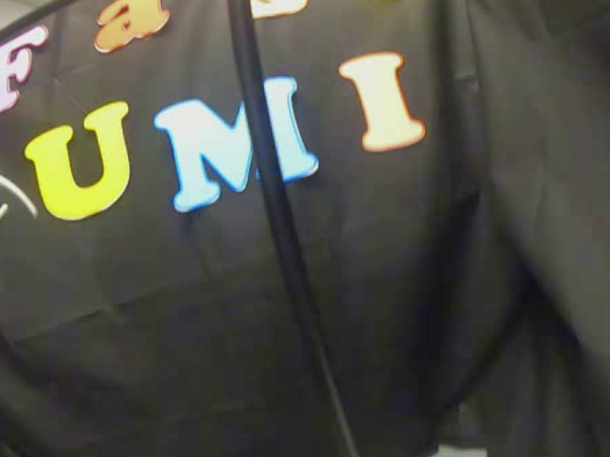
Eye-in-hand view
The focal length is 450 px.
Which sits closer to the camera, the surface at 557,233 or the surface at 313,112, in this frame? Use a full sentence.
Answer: Between the surface at 557,233 and the surface at 313,112, the one more in the foreground is the surface at 557,233.
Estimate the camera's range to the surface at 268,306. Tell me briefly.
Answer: The camera is separated from the surface at 268,306 by 1087mm.
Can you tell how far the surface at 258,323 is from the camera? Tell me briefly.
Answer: The depth of the surface at 258,323 is 1087mm.
